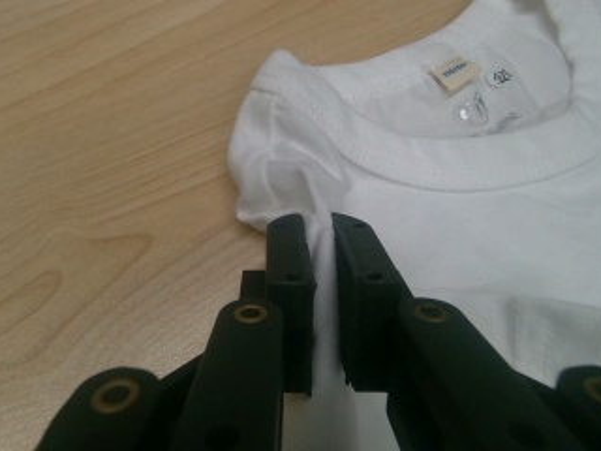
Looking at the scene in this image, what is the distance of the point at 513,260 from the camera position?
10.5cm

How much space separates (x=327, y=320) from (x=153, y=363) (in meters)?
0.046

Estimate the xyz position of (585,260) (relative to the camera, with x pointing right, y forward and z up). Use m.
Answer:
(0.072, 0.108, -0.009)

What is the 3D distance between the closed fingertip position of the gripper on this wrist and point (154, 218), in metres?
0.045

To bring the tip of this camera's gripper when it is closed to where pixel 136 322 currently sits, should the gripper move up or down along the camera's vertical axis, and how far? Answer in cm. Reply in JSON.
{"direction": "down", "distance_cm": 1.7}

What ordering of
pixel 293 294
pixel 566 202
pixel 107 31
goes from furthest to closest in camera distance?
pixel 107 31 > pixel 566 202 > pixel 293 294

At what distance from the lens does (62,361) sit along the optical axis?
0.314 ft

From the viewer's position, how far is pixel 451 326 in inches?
2.69

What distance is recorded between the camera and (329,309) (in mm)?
91

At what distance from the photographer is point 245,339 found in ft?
0.212

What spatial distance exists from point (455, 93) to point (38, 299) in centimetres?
14.8

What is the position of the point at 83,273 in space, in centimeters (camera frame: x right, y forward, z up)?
(-5.8, 10.6, -1.3)

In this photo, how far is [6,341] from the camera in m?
0.095

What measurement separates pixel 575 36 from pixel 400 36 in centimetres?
7.0

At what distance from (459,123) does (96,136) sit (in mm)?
118

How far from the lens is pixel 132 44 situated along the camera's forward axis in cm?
14.3

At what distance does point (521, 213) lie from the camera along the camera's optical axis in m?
0.114

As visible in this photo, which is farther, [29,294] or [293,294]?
[29,294]

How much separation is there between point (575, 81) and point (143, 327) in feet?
0.567

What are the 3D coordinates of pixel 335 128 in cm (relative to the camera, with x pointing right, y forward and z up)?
(0.9, 11.5, 2.7)

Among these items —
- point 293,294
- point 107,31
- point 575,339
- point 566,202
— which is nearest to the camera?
point 293,294

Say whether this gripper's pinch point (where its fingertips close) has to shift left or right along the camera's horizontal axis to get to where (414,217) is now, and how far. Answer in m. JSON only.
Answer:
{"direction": "right", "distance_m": 0.027}

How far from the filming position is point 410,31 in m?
0.166

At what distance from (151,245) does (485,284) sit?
0.087 meters

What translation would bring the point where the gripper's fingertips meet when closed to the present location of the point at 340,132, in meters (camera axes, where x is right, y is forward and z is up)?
(0.009, 0.001, 0.034)

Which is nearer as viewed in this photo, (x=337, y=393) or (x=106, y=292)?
(x=337, y=393)

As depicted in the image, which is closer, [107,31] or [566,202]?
[566,202]
